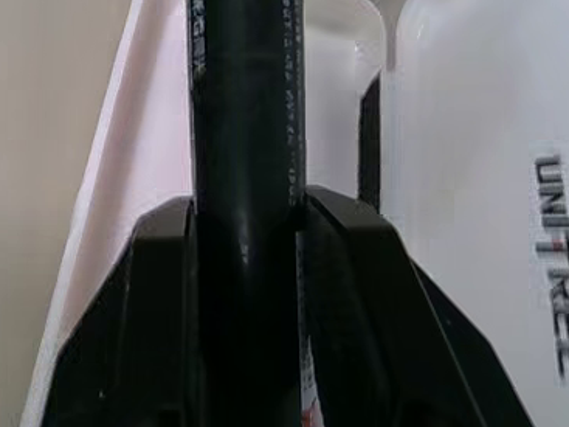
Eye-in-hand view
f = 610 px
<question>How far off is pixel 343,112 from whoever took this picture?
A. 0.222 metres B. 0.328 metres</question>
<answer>A</answer>
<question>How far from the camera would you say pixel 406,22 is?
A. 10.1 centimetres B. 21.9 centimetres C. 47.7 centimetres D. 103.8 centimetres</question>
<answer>B</answer>
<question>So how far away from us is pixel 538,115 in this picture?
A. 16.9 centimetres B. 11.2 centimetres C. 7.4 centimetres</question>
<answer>A</answer>
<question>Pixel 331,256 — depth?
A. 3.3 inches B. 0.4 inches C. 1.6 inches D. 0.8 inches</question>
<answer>A</answer>
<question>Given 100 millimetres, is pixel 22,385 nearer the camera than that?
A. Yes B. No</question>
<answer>B</answer>
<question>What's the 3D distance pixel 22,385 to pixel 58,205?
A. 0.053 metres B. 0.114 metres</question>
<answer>A</answer>
